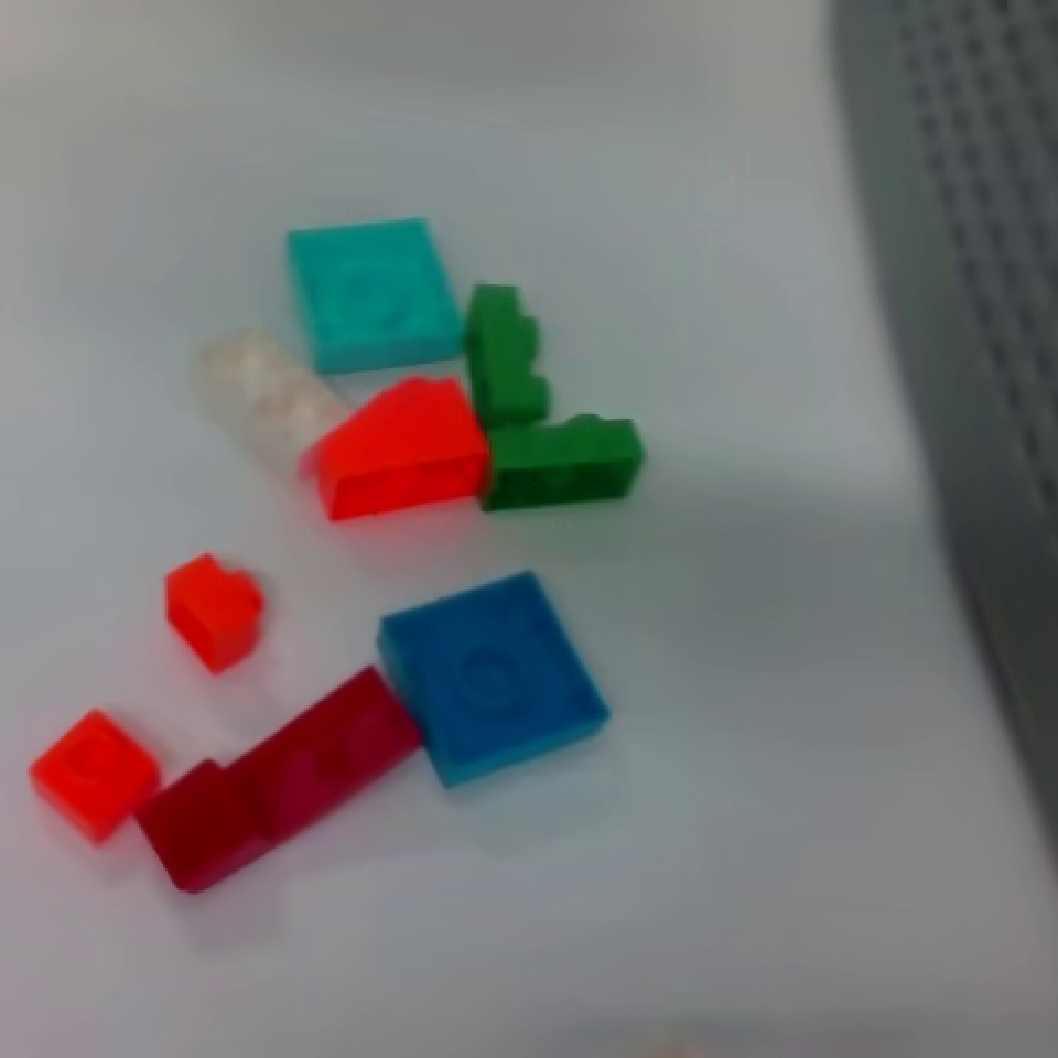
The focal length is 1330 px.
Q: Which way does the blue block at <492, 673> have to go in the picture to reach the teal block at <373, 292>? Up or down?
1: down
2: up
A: 2: up
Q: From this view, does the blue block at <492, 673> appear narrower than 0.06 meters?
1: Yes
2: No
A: 1: Yes
